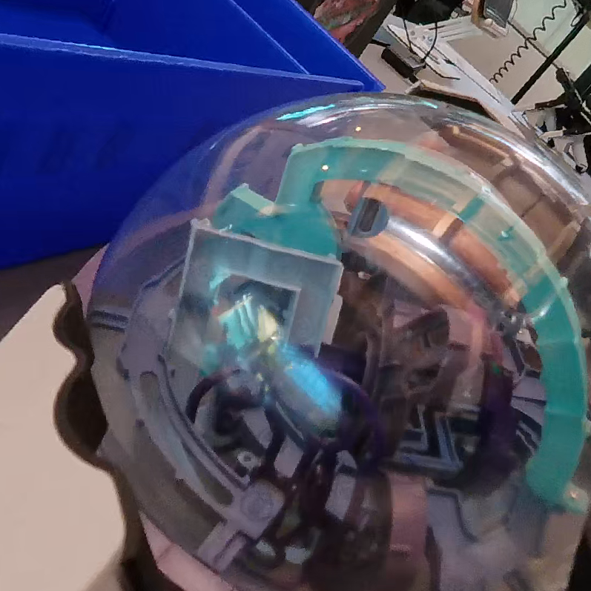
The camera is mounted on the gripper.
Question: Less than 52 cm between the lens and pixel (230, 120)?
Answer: yes

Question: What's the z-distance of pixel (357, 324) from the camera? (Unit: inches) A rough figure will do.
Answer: 5

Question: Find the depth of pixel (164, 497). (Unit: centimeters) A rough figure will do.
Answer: 12

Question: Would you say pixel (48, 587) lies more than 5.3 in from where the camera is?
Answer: no

